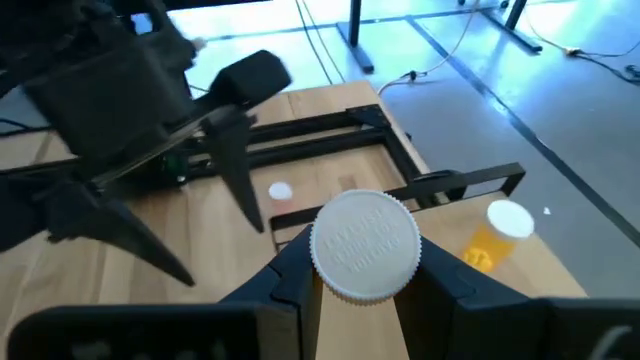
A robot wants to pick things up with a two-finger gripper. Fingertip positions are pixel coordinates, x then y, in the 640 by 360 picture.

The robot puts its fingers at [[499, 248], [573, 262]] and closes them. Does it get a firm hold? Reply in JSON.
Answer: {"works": false, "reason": "finger_hits_object"}

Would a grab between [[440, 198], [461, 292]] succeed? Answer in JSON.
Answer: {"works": false, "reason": "slips"}

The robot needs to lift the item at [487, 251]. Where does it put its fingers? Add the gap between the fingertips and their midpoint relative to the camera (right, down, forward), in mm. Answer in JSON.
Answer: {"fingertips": [[458, 217], [522, 268]], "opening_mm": 48, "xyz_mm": [106, 40, 209]}

